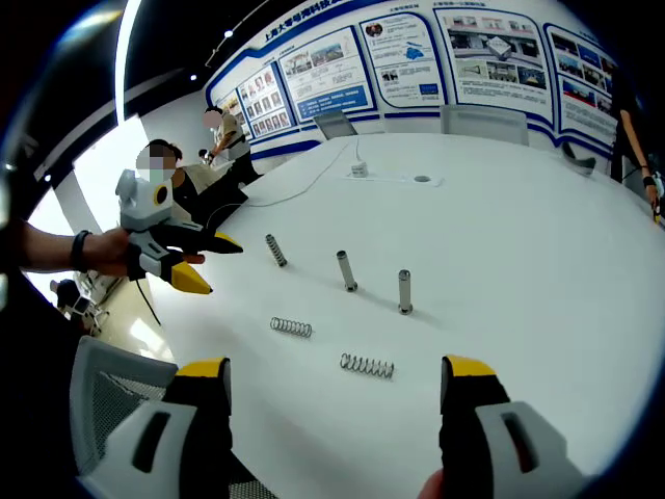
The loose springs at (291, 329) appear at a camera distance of 242 mm.
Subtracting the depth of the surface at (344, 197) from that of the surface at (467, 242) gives -204 mm.
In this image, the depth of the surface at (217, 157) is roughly 2105 mm.
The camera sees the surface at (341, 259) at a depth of 238 mm.
